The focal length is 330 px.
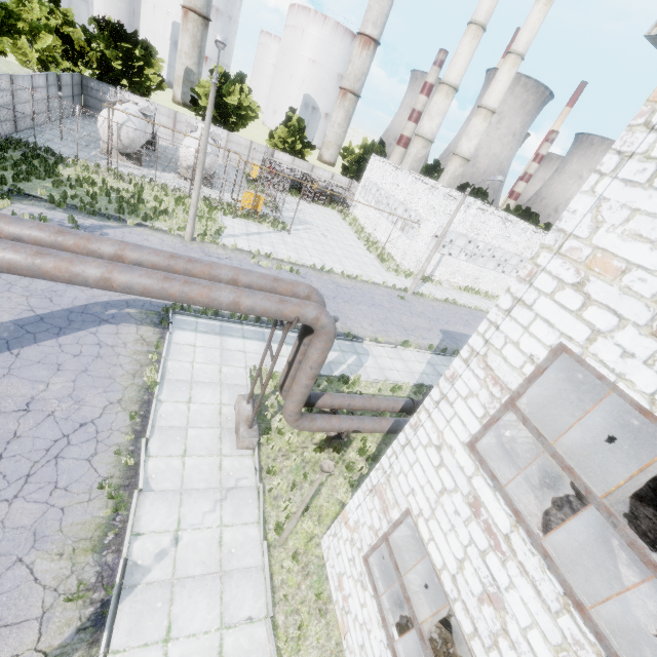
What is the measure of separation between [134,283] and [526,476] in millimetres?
8791

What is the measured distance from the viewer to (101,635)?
6074 millimetres

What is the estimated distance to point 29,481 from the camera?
756 cm

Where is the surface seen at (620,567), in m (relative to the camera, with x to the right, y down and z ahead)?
(5.13, 4.19, 5.77)

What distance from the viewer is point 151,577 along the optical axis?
276 inches

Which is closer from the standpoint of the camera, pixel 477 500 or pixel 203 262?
pixel 477 500

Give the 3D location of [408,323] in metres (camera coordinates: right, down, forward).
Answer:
(5.52, -0.32, 22.81)

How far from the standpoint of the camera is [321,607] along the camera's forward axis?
7.69 m

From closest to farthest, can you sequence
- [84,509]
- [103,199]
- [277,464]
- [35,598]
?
[35,598], [84,509], [277,464], [103,199]

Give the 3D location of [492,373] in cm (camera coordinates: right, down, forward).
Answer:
(247, 67, 495)

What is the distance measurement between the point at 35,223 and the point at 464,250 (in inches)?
1748

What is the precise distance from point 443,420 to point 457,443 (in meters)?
0.45

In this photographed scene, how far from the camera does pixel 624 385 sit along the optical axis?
3494 mm

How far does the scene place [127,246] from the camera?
23.1 ft

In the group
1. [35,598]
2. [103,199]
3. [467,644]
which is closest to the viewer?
[467,644]

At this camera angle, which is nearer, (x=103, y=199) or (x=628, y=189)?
(x=628, y=189)

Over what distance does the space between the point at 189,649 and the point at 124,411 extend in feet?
20.1

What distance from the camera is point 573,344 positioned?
400cm

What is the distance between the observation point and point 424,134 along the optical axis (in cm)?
4422

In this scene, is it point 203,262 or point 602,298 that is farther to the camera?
point 203,262

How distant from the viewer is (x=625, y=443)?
31.5 ft

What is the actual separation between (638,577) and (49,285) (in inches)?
742

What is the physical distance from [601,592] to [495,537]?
98.4 inches
